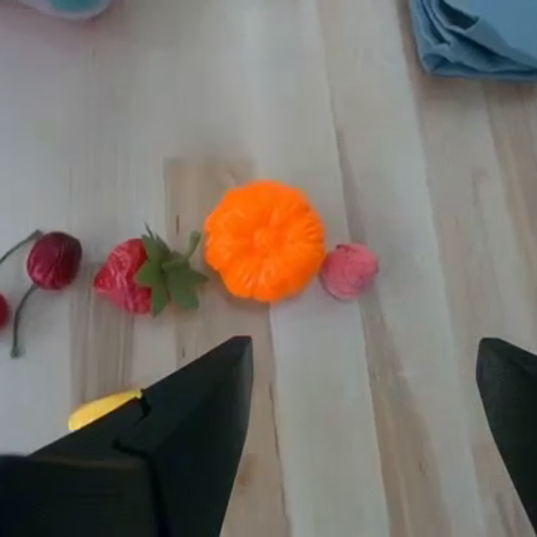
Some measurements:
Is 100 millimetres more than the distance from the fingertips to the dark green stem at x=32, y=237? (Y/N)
N
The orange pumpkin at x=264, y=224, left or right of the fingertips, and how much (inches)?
1.3 inches left
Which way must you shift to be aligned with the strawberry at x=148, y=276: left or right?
left
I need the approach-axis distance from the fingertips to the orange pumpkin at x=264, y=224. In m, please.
0.095 metres
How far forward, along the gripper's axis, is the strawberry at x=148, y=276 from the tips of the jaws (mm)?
82 millimetres
